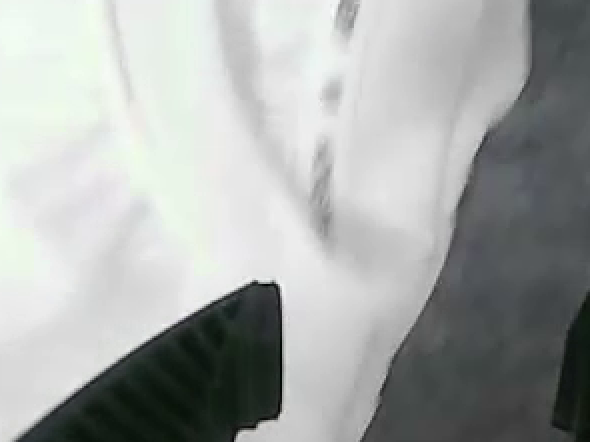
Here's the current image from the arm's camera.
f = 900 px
**Question:** Can you tell me whether the spot at column 103, row 421 or the spot at column 33, row 149 is closer to the camera?
**Answer:** spot at column 103, row 421

**Question:** Can you tell me whether the spot at column 271, row 391 or the spot at column 25, row 373 is closer to the camera?
**Answer:** spot at column 271, row 391

**Question:** From where this photo was taken, how far away is the spot at column 101, row 317? (in meters) Leave out the unit.
**Answer:** 0.188

